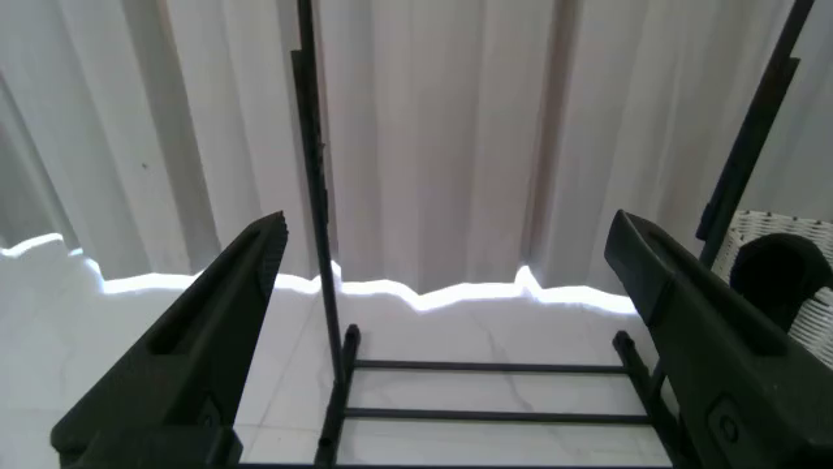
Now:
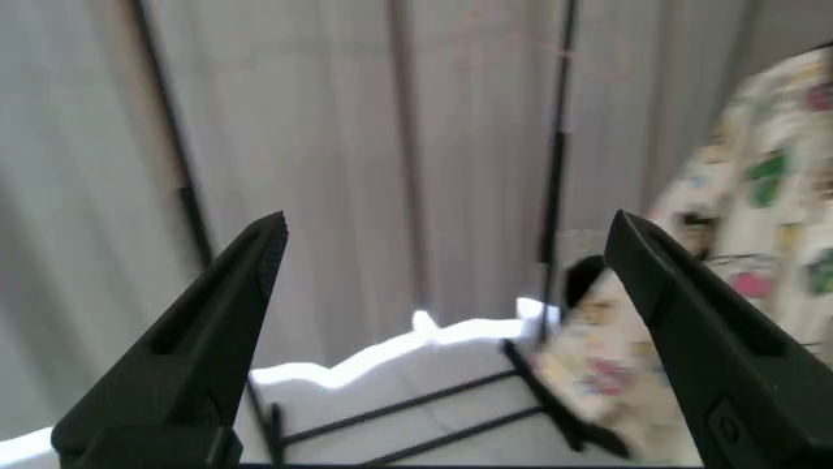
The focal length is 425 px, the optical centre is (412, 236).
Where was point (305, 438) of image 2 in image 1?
[375, 367]
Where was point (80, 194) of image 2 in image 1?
[221, 73]
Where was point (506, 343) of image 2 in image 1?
[624, 338]
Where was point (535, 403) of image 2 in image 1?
[643, 412]
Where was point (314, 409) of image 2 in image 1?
[390, 342]
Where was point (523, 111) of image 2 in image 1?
[723, 50]
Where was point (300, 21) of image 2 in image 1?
out of view
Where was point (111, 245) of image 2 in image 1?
[239, 130]
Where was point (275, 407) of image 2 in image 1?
[352, 329]
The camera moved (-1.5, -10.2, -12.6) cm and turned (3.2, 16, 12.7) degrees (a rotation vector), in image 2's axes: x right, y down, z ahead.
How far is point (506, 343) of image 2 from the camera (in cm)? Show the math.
In image 1: (624, 338)
Lens distortion: small
Without the rotation = (624, 338) rotated by (-3.2, -16, -12.7) degrees = (511, 319)
Disparity in y = 319 − 343 = -24 px
Pixels from centre = 319 − 236 = 83 px
Depth = (focal length × move down − pixels from centre × move ahead) ÷ disparity = (425 × (-10.2) − 83 × (-12.6)) ÷ (-24) = (-4335 − (-1045.8)) ÷ (-24) = -3289.2 ÷ (-24) = 137.0 cm
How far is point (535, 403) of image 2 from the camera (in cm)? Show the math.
In image 1: (643, 412)
Lens distortion: small
Without the rotation = (643, 412) rotated by (-3.2, -16, -12.7) degrees = (541, 381)
Disparity in y = 381 − 403 = -22 px
Pixels from centre = 381 − 236 = 145 px
Depth = (focal length × move down − pixels from centre × move ahead) ÷ disparity = (425 × (-10.2) − 145 × (-12.6)) ÷ (-22) = (-4335 − (-1827)) ÷ (-22) = -2508 ÷ (-22) = 114.0 cm
